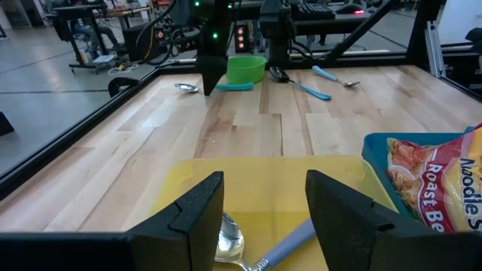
the yellow tray at (265, 198) separation from fingertips (centimetres) = 17.0
